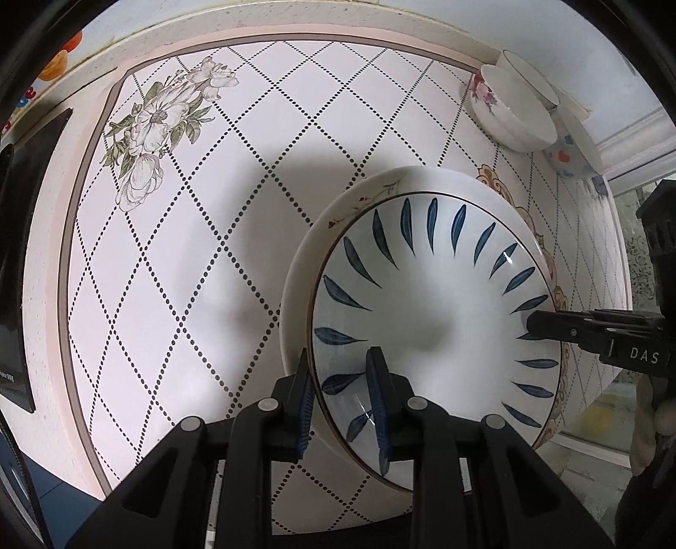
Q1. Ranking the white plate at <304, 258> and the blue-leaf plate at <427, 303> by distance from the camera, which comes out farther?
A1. The blue-leaf plate is farther.

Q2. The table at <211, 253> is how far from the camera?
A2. I'd say 157 mm.

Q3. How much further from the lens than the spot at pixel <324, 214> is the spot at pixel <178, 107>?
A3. Roughly 34 mm.

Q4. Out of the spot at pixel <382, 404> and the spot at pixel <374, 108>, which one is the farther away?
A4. The spot at pixel <374, 108> lies farther out.

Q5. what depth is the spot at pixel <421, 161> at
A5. Around 192 mm.

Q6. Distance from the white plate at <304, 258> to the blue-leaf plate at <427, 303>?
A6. Around 84 mm, point to point.

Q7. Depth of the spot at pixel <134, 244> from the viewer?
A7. Close to 147 mm.

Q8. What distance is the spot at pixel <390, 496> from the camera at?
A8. I'd estimate 159 mm.

